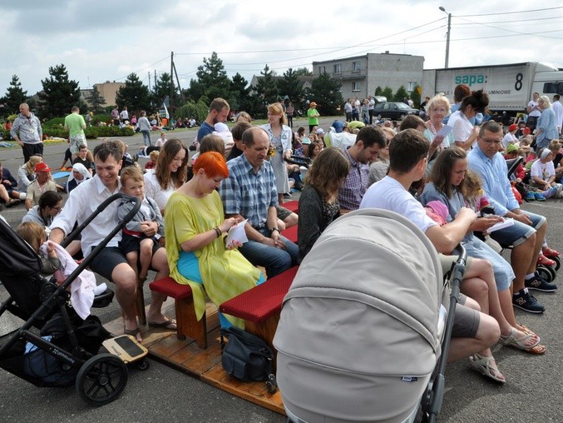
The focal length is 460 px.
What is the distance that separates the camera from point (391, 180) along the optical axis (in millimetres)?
3412

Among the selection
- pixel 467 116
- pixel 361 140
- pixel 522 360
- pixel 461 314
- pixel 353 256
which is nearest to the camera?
pixel 353 256

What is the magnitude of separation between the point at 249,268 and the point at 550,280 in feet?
12.2

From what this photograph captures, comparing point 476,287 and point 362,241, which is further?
point 476,287

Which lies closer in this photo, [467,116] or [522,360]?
[522,360]

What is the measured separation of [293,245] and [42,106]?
55.0 m

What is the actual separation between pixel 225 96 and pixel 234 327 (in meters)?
52.0

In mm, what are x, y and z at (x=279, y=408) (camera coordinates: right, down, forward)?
(-18, 1367, 3211)

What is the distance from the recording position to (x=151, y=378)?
3675 mm

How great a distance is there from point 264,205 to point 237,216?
469mm

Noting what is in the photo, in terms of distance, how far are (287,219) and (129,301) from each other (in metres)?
2.18

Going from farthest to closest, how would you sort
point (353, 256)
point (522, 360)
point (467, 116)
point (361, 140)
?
1. point (467, 116)
2. point (361, 140)
3. point (522, 360)
4. point (353, 256)

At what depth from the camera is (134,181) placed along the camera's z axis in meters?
4.22

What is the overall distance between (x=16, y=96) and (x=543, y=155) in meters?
58.8

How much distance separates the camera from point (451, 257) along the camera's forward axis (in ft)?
9.81

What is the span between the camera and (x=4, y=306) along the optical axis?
3.44 meters

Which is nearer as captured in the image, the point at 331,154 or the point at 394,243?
the point at 394,243

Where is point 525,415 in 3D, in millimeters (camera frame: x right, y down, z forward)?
(1684, 1407, 3215)

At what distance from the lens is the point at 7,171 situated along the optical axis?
1067cm

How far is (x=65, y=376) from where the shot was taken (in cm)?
340

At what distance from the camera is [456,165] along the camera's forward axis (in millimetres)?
4052

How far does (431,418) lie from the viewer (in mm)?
2203

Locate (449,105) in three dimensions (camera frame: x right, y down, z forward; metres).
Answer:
(2.56, -1.62, 7.09)
